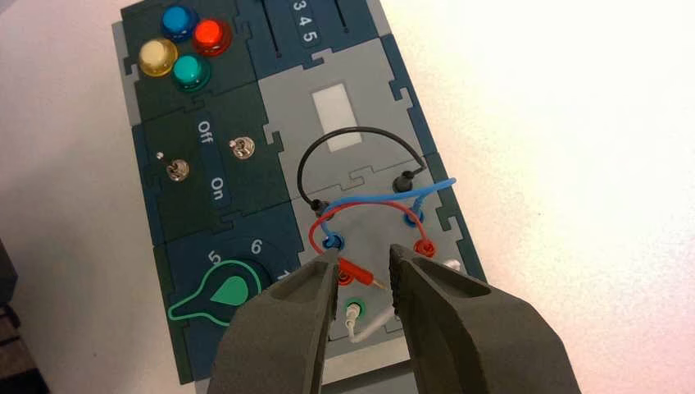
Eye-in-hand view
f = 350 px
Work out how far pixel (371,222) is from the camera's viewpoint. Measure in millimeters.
242
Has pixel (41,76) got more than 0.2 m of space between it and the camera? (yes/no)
yes
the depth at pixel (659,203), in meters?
0.30
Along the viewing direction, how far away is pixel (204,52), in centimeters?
28
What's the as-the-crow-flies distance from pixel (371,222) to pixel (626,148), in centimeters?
25
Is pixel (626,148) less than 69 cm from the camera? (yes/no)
yes
